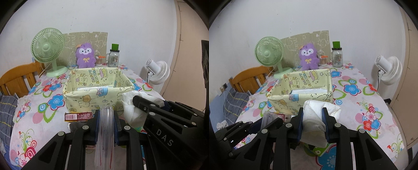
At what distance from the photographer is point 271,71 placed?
68.2 centimetres

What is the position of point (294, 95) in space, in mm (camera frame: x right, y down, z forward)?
(-47, 15, 198)

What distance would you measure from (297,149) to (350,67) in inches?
22.32

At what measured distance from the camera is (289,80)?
348 millimetres

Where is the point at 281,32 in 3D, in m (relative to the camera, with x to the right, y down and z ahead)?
(-0.259, -0.481, 0.510)

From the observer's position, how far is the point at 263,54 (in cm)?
41.0

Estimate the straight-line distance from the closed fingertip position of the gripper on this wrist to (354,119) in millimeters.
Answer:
161

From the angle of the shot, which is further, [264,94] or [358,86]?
[264,94]

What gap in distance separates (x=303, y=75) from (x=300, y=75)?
0.015 meters

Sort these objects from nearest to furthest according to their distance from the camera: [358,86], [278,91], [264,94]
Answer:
[278,91] → [358,86] → [264,94]

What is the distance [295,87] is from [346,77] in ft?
0.903

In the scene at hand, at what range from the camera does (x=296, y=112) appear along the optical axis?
0.239m

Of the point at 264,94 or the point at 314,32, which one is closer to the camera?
the point at 264,94

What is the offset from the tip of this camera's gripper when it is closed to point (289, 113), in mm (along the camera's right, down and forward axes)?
(-79, 40, 118)

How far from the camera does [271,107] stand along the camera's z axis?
0.319 metres

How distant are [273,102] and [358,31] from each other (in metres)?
0.768

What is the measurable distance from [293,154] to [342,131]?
0.578 ft

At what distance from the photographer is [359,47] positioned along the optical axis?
21.75 inches

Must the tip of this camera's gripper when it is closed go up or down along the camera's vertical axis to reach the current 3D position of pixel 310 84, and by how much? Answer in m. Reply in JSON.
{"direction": "up", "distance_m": 0.056}

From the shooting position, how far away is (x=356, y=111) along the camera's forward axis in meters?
0.234

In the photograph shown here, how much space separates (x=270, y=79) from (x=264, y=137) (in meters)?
0.606

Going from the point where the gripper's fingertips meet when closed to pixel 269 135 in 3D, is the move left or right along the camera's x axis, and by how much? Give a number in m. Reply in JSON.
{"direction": "left", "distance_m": 0.044}

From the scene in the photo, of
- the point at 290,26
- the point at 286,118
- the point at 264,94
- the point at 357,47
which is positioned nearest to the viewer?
the point at 286,118

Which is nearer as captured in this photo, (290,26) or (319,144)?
(319,144)

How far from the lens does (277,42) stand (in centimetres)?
40.2

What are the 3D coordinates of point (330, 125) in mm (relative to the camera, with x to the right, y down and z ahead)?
(18, 38, 78)

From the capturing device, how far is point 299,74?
324mm
